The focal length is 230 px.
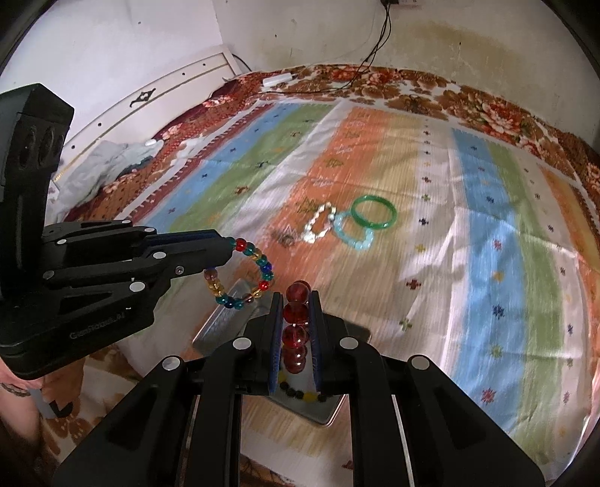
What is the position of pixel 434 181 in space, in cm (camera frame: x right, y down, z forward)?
(25.9, -12.3, 37.7)

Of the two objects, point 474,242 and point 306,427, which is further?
point 474,242

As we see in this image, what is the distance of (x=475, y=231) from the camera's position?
0.293 m

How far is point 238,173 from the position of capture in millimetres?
472

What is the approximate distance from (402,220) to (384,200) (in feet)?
0.158

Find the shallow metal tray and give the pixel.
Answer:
[221,322]

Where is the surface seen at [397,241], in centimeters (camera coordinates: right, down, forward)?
(14.2, -0.7, 31.2)

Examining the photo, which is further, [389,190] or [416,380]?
[389,190]

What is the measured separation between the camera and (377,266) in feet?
0.961

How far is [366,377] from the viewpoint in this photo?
60 millimetres

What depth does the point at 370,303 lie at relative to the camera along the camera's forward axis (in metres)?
0.262

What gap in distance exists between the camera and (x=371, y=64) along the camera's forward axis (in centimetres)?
76.4

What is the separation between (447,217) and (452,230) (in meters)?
0.029

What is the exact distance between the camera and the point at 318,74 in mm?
845

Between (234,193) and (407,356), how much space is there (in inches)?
15.51

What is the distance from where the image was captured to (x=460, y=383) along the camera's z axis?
0.178m

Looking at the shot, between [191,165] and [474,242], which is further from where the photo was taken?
[191,165]

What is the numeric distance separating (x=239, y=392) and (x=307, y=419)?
17.1 centimetres
